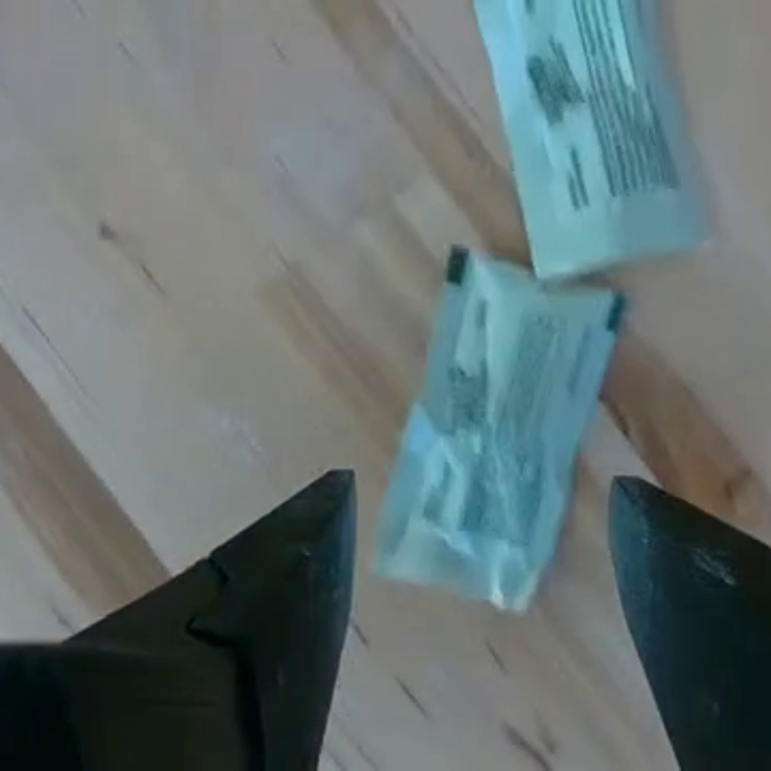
distance from fingertips to the green packet at [480, 485]? I need it in cm. That's about 2.0 centimeters.
